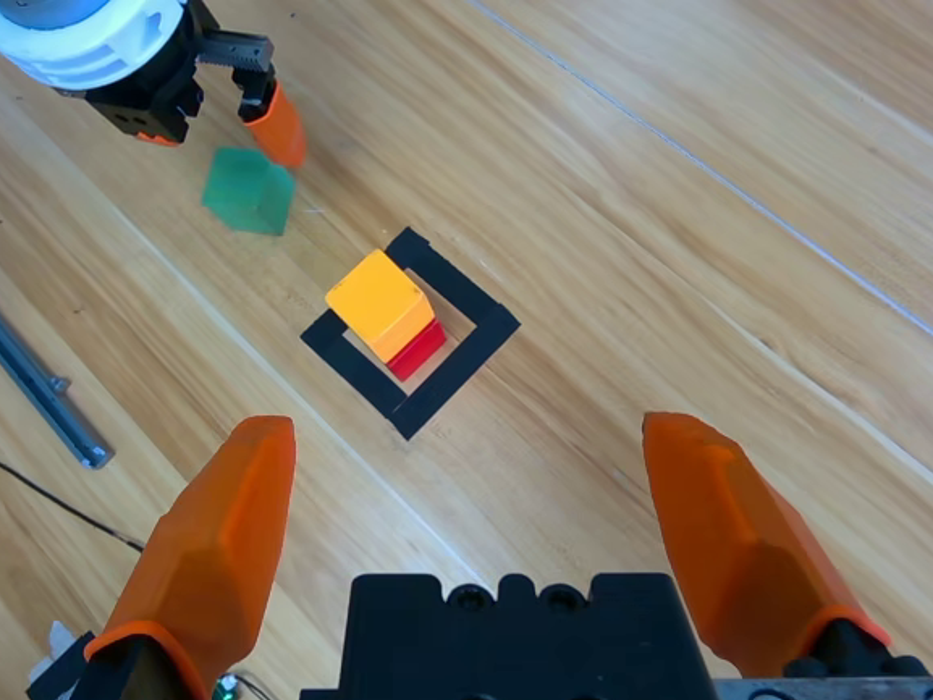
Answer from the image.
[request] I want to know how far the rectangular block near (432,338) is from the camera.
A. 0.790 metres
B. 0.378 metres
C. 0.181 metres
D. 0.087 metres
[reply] B. 0.378 metres
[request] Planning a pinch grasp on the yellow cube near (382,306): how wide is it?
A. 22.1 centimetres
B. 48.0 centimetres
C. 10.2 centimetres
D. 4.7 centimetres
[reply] D. 4.7 centimetres
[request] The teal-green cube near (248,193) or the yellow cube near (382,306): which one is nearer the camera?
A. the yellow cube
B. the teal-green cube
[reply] A. the yellow cube
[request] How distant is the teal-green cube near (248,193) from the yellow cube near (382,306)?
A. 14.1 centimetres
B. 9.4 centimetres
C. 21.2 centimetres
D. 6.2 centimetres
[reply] A. 14.1 centimetres
